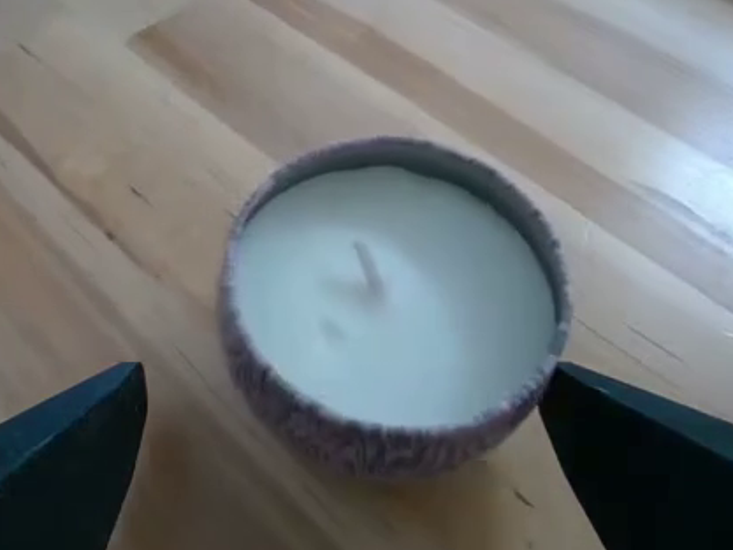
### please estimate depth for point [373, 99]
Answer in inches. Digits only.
6.7

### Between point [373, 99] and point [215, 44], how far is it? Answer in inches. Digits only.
2.1

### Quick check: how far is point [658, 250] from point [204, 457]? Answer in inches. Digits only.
4.8

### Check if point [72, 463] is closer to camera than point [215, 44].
Yep

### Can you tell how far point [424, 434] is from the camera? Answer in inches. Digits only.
3.5

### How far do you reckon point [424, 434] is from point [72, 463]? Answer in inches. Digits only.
2.0

